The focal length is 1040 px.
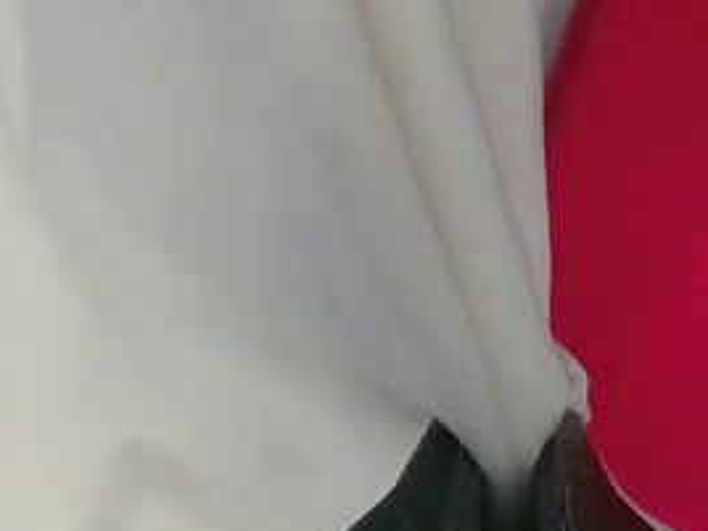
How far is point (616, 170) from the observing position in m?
0.281

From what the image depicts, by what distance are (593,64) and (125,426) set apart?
0.530 feet

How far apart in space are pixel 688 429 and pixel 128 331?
0.510 ft

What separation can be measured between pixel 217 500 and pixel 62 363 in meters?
0.057

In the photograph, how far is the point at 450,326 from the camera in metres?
0.133

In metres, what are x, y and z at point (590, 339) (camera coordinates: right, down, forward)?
(0.066, 0.021, 0.286)

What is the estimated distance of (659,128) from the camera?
0.277 metres

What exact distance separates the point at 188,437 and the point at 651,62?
0.161 metres

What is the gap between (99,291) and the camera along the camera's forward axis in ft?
0.944

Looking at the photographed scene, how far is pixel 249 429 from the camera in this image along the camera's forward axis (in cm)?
27.7

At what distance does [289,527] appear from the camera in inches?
10.90

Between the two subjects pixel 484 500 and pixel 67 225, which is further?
pixel 67 225

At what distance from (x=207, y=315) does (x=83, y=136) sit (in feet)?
0.178

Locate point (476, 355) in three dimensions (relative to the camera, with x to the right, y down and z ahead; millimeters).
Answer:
(15, 11, 130)

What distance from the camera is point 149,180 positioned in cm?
26.8

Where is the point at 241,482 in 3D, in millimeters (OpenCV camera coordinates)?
(-29, 58, 282)

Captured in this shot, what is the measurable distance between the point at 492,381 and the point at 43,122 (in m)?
0.186

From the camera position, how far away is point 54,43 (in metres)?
0.272

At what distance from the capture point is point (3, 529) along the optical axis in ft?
1.019
